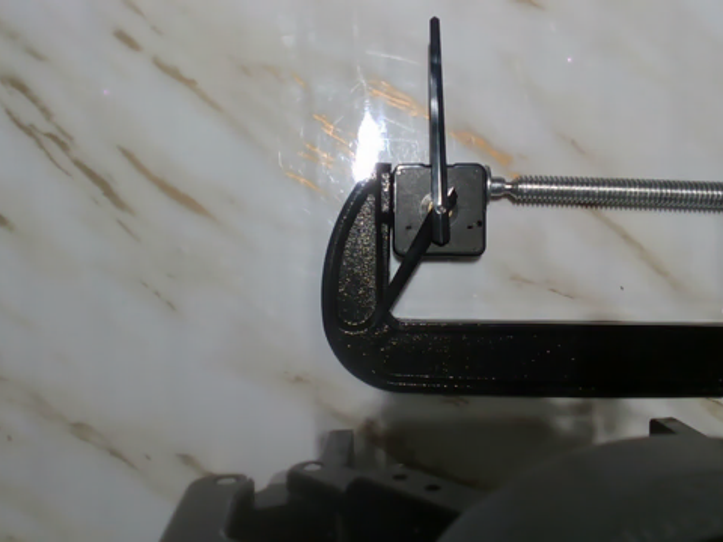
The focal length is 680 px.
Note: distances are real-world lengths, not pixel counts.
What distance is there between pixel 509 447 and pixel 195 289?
0.729 ft

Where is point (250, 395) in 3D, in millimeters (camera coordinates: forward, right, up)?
(432, -70, -78)

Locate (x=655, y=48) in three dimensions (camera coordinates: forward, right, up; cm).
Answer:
(41.9, 18.2, 13.7)

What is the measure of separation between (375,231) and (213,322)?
0.118 metres

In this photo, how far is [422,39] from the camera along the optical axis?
16.67 inches

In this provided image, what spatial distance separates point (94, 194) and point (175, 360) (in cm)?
11.5

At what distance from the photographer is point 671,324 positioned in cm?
41.8

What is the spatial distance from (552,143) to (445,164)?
0.074m

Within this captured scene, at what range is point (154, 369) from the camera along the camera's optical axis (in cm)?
43.3

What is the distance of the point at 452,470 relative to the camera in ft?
1.410

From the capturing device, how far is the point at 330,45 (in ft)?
1.395

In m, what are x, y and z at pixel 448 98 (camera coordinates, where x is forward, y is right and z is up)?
(0.424, 0.054, 0.107)

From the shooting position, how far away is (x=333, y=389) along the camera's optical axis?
16.94 inches

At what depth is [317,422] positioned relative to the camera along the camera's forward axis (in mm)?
431

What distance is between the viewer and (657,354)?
1.353 feet

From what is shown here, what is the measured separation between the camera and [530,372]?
16.39 inches

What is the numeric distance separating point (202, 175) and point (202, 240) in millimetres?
40

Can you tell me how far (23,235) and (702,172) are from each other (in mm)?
425
